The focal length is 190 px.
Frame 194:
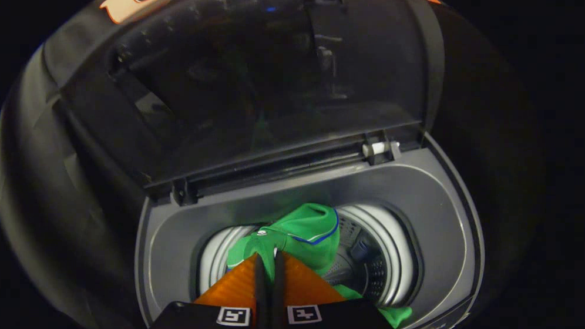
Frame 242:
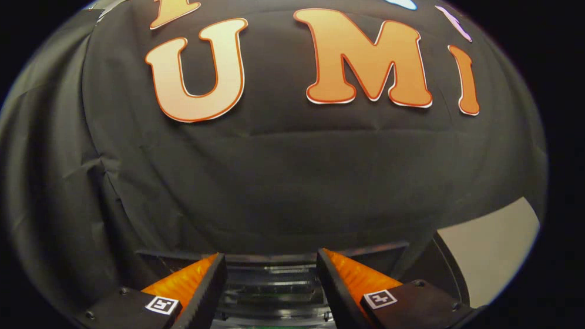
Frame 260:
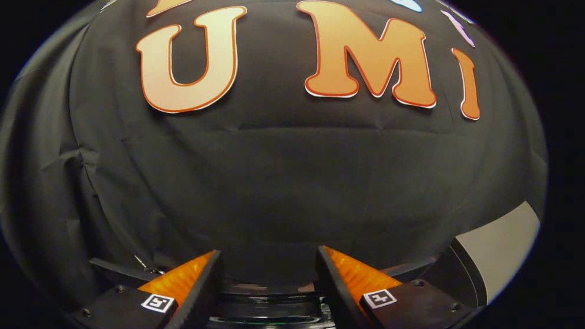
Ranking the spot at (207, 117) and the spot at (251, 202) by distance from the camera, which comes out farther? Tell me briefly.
Looks like the spot at (251, 202).
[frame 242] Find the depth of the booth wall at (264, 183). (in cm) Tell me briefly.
Depth: 50.4 cm.
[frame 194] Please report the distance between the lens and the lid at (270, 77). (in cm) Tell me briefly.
About 17.2 cm from the camera.
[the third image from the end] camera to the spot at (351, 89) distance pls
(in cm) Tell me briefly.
The depth is 18.7 cm.
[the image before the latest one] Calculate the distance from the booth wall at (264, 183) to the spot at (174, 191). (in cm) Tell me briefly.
Roughly 31.5 cm in a straight line.
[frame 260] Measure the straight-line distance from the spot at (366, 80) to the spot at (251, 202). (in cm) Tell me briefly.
Close to 43.3 cm.
